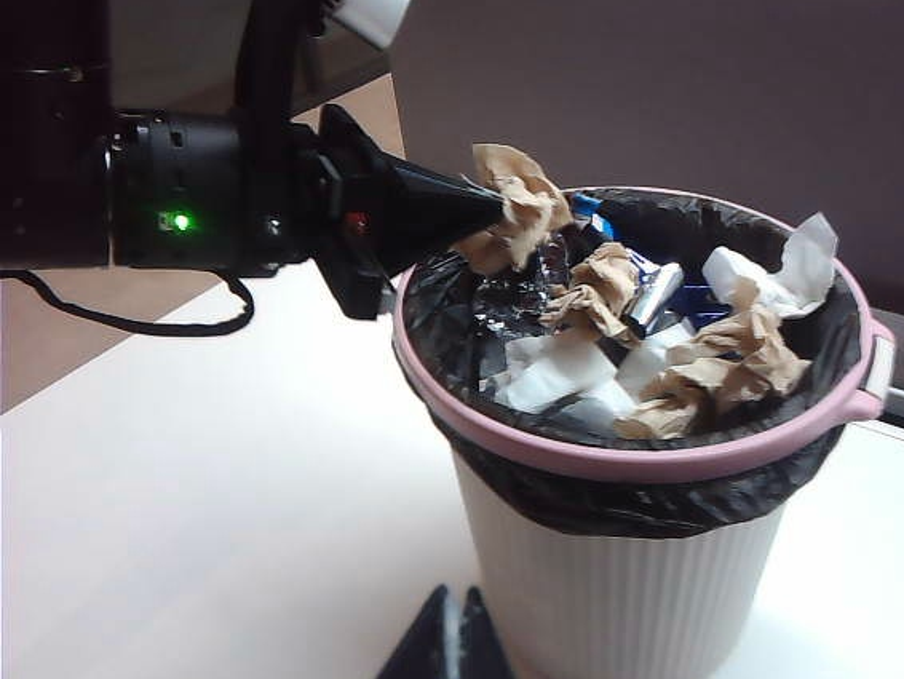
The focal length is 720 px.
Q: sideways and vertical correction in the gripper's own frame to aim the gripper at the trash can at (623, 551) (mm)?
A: 55 mm to the right, 203 mm down.
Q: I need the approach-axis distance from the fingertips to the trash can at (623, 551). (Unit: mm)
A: 179 mm.
